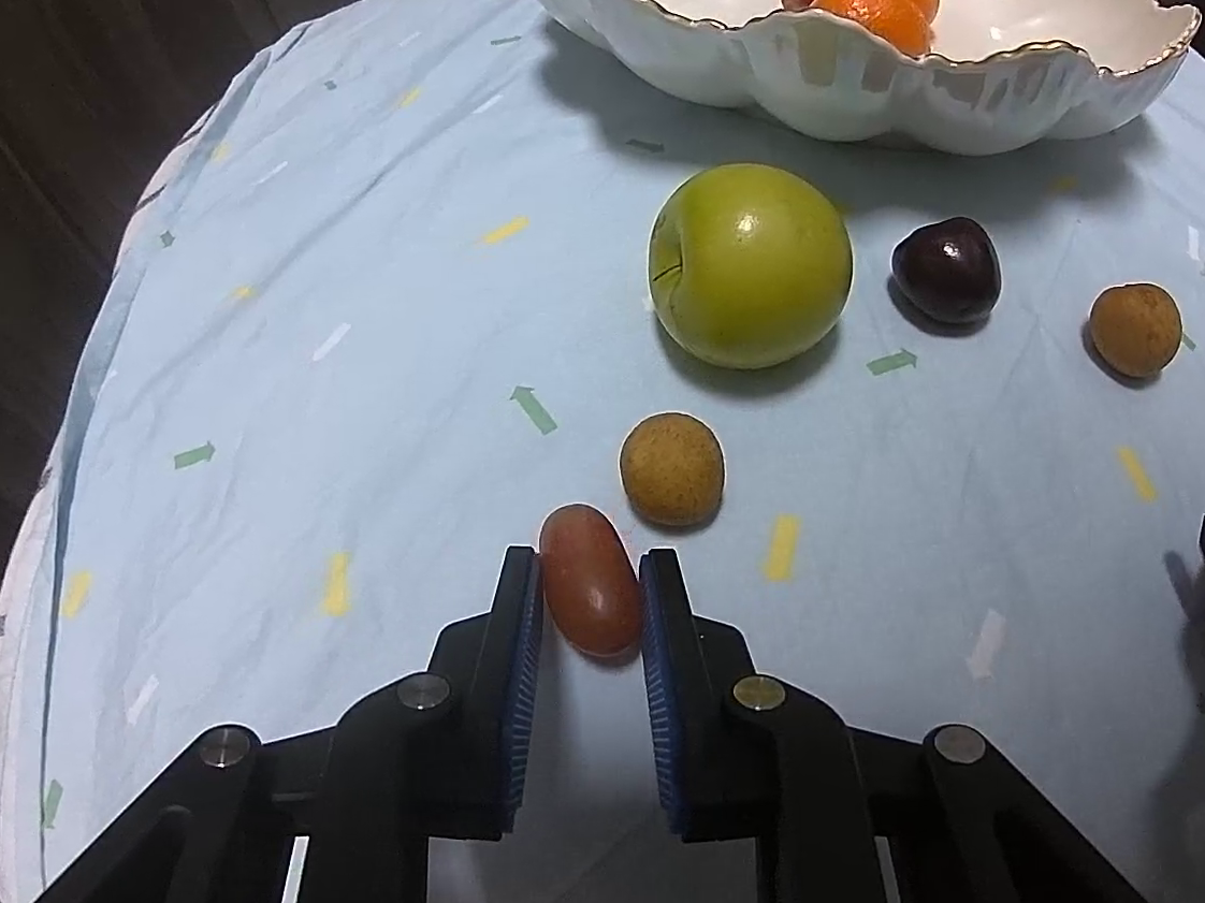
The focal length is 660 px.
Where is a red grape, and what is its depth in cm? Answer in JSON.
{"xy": [590, 596], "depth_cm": 10.9}
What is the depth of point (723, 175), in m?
0.139
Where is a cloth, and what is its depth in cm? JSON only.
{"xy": [383, 274], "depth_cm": 19.6}
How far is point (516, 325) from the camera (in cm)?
17.7
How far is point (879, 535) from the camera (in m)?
0.130
